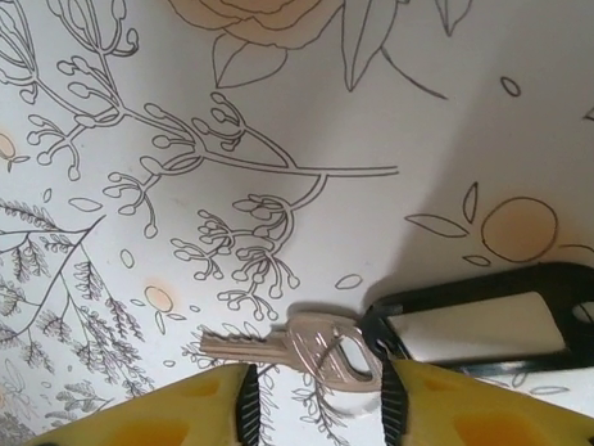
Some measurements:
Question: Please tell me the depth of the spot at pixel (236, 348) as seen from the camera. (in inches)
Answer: Estimated at 5 inches.

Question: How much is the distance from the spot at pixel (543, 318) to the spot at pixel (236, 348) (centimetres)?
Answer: About 8 centimetres.

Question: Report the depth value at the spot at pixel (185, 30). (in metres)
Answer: Somewhere near 0.08 metres.

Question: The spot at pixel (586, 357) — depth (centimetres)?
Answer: Estimated at 8 centimetres.

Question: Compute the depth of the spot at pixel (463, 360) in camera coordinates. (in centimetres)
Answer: That's 10 centimetres.

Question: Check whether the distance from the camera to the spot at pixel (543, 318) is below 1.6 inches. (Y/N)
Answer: N

